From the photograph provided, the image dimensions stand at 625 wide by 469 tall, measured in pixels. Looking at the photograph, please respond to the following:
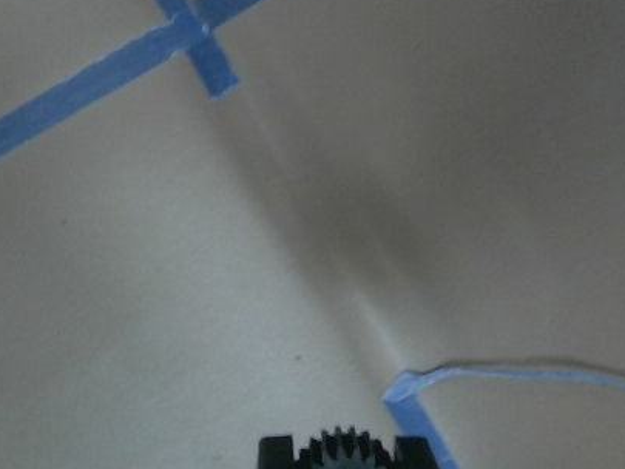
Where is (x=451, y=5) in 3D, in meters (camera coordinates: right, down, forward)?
(0.040, -0.066, 0.206)

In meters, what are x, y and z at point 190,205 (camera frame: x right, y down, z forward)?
(-0.037, -0.009, 0.215)

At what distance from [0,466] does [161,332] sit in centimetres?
7.0

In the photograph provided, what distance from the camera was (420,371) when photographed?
0.222 meters

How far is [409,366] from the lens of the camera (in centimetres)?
22.2

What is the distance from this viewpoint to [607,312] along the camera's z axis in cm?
21.9

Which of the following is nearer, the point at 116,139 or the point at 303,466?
the point at 303,466

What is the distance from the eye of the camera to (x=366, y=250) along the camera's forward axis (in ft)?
0.710

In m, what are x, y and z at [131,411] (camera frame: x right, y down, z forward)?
(-0.057, 0.055, 0.225)

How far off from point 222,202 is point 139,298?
0.039 metres

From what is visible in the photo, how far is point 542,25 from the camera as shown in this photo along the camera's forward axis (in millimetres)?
206

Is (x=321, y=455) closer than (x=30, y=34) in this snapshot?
Yes

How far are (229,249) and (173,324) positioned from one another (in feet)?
0.097

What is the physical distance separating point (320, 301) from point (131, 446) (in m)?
0.076

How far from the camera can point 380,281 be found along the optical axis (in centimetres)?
21.8

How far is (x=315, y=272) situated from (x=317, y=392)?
3.8 cm

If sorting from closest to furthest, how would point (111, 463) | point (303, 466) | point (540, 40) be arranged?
point (303, 466) < point (540, 40) < point (111, 463)

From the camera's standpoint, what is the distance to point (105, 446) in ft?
0.743

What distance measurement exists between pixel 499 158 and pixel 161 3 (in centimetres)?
10.8

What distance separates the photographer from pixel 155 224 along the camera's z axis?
0.707 feet

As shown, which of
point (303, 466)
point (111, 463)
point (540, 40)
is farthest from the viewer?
point (111, 463)

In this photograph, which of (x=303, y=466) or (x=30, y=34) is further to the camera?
(x=30, y=34)

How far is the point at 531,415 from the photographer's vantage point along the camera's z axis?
22.4 cm
